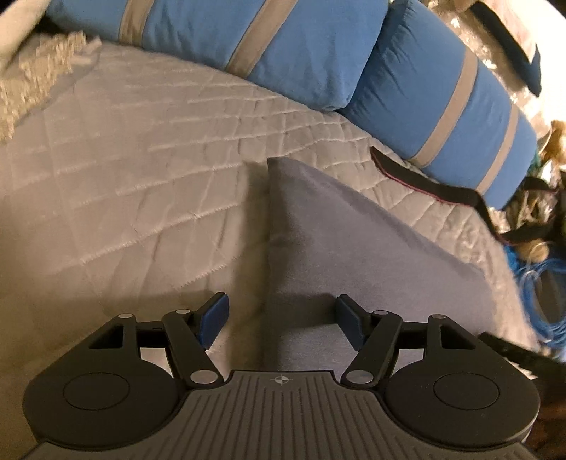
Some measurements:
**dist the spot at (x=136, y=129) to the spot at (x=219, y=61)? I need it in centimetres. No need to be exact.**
Roughly 22 centimetres.

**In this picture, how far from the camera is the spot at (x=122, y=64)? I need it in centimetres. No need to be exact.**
28 centimetres, roughly.

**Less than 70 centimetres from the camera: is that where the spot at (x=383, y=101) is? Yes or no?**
Yes.

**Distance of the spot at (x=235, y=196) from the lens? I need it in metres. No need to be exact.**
Around 0.23 metres.

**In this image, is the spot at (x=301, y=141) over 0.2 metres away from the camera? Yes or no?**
Yes.

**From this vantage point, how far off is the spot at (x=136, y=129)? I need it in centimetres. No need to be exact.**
It's 22 centimetres away.

